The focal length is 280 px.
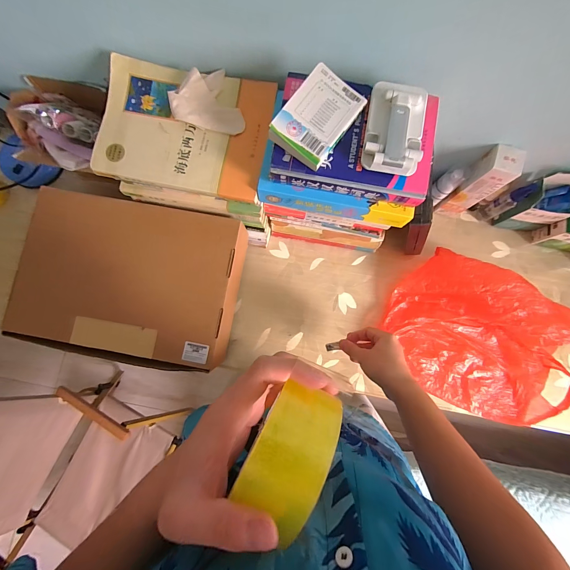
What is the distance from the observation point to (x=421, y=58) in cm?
95.7

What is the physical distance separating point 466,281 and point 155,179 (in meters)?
0.53

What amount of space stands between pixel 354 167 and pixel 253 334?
1.204 ft

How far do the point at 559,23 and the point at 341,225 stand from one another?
3.126ft

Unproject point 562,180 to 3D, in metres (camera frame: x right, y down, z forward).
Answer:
(0.499, -0.188, 0.510)

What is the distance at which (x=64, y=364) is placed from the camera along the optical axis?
1.27 metres

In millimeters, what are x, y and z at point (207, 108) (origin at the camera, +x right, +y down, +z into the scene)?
(-106, -243, 390)

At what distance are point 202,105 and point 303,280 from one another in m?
0.34

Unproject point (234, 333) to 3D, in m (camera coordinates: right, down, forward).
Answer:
(-0.102, 0.098, 0.570)

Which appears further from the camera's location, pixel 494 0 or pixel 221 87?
pixel 494 0

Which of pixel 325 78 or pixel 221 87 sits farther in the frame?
pixel 221 87

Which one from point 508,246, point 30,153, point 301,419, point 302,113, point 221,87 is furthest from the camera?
point 508,246

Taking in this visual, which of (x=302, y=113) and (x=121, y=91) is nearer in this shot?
(x=302, y=113)

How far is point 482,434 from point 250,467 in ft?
4.13

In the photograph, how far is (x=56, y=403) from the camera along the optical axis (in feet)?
2.80

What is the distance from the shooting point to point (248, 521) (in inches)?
5.95

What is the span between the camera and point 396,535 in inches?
7.52

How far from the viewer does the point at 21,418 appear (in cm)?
79.7

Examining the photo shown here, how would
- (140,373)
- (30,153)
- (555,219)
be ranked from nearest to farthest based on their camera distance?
(30,153) < (555,219) < (140,373)

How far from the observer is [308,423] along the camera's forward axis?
6.79 inches

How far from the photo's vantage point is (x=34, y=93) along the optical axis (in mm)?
495

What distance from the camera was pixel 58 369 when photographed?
125.8 cm

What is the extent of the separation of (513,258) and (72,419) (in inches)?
51.26
